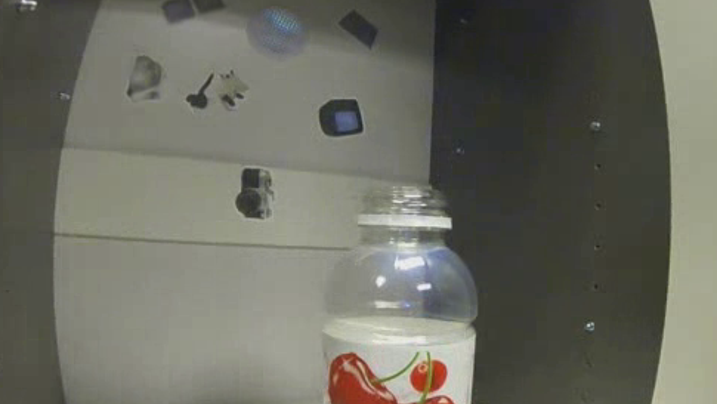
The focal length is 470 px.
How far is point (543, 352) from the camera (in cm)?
34.6
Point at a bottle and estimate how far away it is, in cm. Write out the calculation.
Position in the image: (401, 289)
Endpoints: (326, 372), (471, 380)
Apparent size = √((471 - 326)² + (380 - 372)²) = 145 px
Real size ≈ 5.7 cm
Depth = focal length × real size / apparent size = 470 × 5.7 / 145 = 18.5 cm
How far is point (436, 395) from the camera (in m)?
0.17
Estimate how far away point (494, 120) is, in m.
0.42
